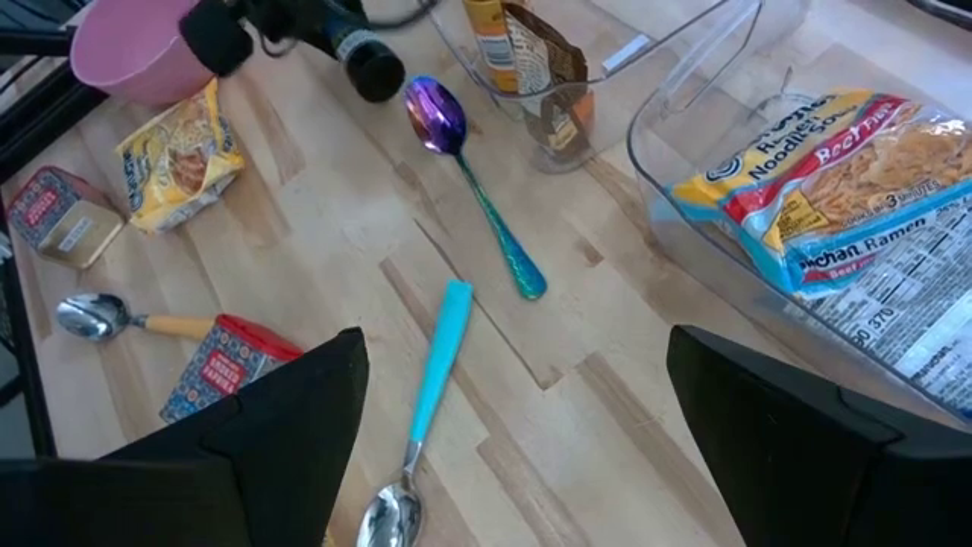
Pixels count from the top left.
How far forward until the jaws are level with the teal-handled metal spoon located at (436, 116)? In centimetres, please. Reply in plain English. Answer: The axial distance from the jaws to the teal-handled metal spoon located at (436, 116) is 30.5 centimetres.
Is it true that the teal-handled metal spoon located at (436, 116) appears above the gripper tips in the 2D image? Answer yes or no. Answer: Yes.
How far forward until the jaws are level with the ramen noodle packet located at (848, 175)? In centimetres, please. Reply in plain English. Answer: The axial distance from the jaws to the ramen noodle packet located at (848, 175) is 15.0 centimetres.
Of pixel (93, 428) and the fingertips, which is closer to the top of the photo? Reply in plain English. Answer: The fingertips are closer to the top edge than pixel (93, 428).
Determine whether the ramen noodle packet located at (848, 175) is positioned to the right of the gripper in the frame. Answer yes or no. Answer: Yes
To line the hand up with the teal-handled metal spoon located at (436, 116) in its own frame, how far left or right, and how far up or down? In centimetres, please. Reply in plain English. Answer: In the gripper's frame, pointing the fingers straight at the teal-handled metal spoon located at (436, 116) calls for a shift of 4.8 centimetres to the left and 3.2 centimetres up.
